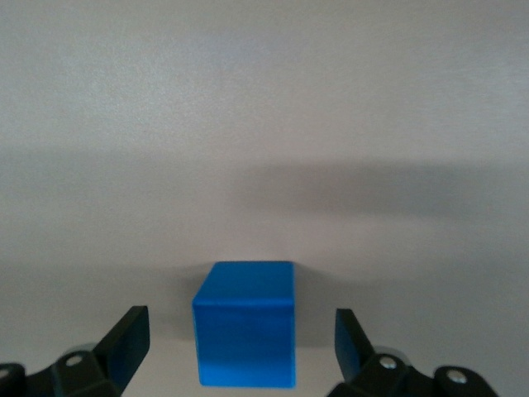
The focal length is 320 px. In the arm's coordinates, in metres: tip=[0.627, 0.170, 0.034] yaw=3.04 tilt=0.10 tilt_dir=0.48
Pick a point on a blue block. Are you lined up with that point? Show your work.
Blue block: at (243, 303)
Spot straight below the gripper: (245, 316)
Gap right in the picture ≈ 0.000 m
Gap up in the picture ≈ 0.010 m
Picture right, in the arm's axes = (cos(yaw), sin(yaw)) = (cos(3.04), sin(3.04)) = (-0.995, 0.101)
Picture up, in the arm's axes = (-sin(yaw), cos(yaw)) = (-0.101, -0.995)
Move = gap right × picture right + gap up × picture up = 0.000 × (-0.995, 0.101) + 0.010 × (-0.101, -0.995) = (-0.001, -0.010) m
Goal = tip + move = (0.627, 0.170) + (-0.001, -0.010) = (0.626, 0.160) m
Length of the move = √((-0.001)² + (-0.010)²) = 0.010 m
Lined up (within 0.02 m)? 0.010 < 0.02, so yes
